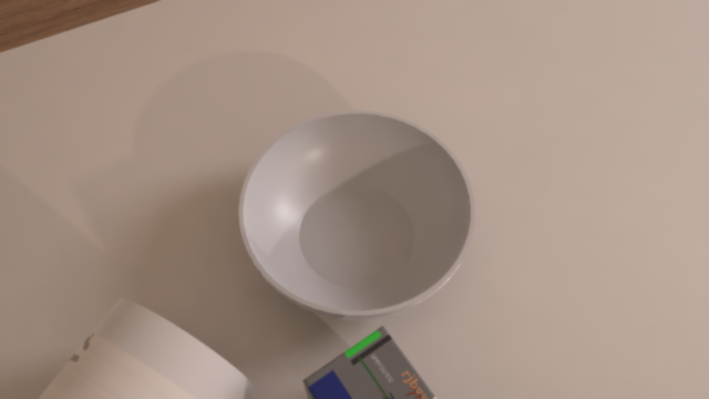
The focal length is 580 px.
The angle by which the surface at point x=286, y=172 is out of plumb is 38 degrees.
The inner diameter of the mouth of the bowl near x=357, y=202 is 10 cm.
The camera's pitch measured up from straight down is 31 degrees.
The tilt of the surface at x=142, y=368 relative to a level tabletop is 9 degrees.
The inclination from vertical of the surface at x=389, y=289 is 55 degrees.
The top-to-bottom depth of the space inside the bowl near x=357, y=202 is 3 cm.
